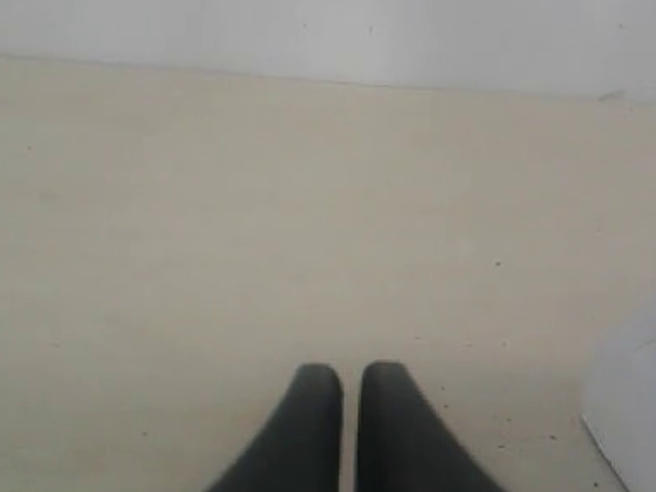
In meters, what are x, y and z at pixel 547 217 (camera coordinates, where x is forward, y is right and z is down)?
(0.530, 0.140, -0.018)

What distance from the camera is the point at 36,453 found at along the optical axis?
336 millimetres

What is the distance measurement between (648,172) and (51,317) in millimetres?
418

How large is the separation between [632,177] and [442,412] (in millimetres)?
297

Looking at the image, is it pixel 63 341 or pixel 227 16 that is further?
pixel 227 16

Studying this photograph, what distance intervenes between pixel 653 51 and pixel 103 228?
0.478m

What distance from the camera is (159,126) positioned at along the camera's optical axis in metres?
0.571

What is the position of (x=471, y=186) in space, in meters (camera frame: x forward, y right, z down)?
(0.551, 0.095, -0.040)

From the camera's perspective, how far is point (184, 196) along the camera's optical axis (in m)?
0.502

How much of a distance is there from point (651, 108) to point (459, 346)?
1.286ft

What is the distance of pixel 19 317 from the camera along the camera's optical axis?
400 mm

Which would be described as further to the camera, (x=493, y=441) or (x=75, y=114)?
(x=75, y=114)

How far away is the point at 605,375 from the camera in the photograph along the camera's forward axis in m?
0.370

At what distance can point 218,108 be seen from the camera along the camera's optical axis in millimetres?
606

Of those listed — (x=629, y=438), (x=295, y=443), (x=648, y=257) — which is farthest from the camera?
(x=648, y=257)

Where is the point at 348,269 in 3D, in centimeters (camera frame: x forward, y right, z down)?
(45.7, 1.1, 1.3)

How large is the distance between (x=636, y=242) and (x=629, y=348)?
17.2cm

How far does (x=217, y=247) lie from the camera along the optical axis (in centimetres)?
46.3

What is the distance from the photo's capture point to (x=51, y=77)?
2.017ft

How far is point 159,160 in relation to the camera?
1.755ft

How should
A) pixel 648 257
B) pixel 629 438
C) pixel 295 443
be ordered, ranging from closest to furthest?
pixel 295 443, pixel 629 438, pixel 648 257

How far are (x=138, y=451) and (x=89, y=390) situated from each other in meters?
0.041

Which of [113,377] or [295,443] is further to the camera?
[113,377]
